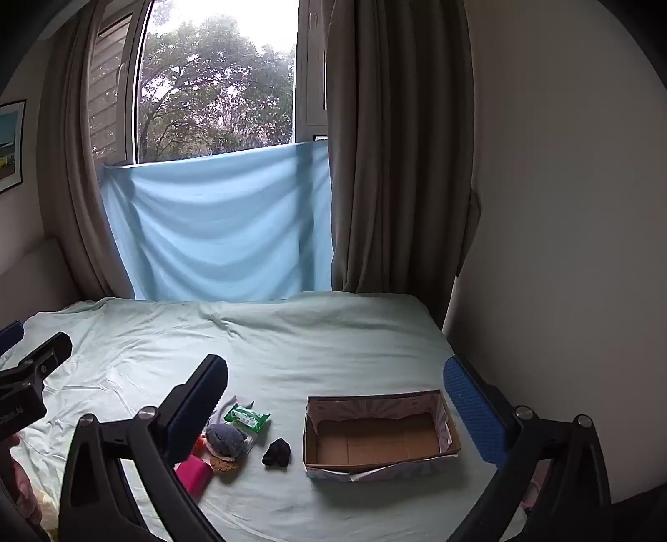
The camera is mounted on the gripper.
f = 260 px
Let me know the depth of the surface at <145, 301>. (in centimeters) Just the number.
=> 91.0
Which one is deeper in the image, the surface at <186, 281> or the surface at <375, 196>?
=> surface at <186, 281>
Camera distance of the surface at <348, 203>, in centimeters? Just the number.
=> 82.6
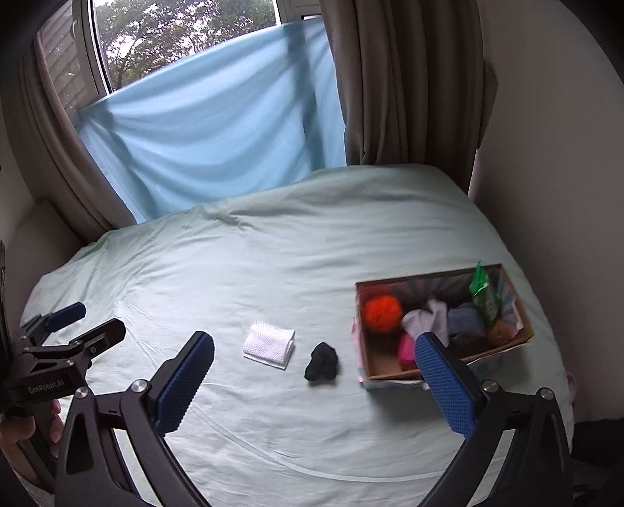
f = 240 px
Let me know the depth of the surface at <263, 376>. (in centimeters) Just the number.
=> 40.9
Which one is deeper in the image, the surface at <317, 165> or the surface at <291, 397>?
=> surface at <317, 165>
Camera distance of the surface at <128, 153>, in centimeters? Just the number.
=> 76.3
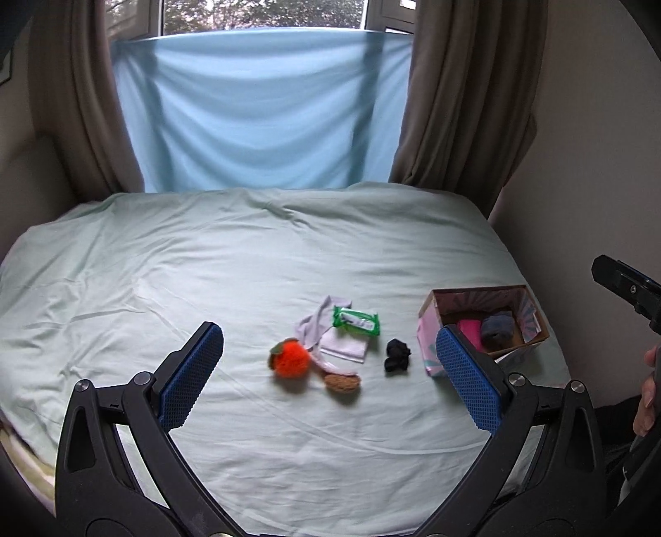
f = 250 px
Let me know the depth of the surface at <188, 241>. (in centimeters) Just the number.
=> 64.9
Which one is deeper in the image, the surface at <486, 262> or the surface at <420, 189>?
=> surface at <420, 189>
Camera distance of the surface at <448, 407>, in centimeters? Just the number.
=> 40.6
